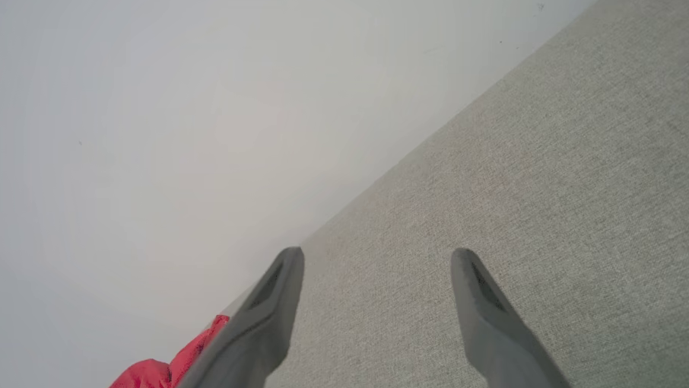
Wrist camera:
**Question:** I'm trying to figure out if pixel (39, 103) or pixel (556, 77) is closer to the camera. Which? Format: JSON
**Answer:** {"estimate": "pixel (556, 77)"}

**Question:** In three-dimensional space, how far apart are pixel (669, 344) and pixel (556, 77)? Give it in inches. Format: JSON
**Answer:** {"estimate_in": 8.5}

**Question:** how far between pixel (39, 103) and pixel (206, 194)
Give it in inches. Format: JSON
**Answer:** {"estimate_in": 11.6}

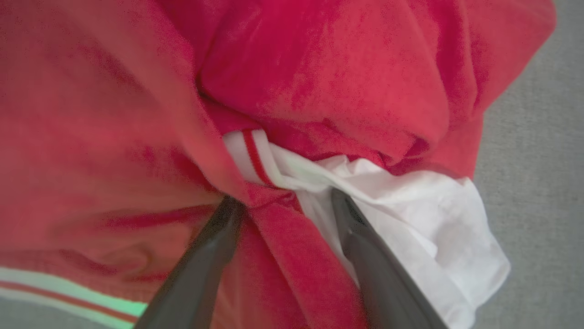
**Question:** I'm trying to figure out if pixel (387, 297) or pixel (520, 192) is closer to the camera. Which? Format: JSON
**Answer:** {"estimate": "pixel (387, 297)"}

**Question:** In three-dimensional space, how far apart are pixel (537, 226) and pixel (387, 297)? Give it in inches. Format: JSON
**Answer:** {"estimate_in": 6.1}

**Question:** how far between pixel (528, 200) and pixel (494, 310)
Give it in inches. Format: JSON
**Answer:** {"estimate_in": 2.9}

